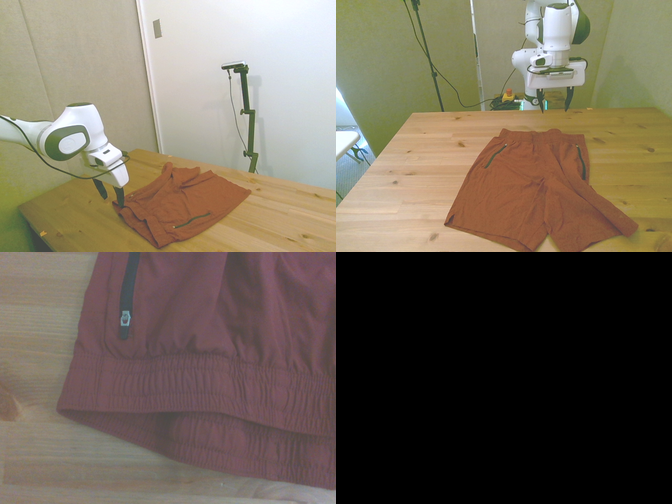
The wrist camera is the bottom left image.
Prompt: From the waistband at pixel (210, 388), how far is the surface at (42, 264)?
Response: 17 centimetres.

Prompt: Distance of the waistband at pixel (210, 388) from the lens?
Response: 22 centimetres.

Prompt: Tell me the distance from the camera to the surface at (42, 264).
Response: 26 centimetres.

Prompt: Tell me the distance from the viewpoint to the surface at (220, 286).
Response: 24 centimetres.

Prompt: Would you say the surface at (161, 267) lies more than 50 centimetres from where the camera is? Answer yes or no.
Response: No.

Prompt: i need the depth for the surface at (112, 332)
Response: 24 centimetres.

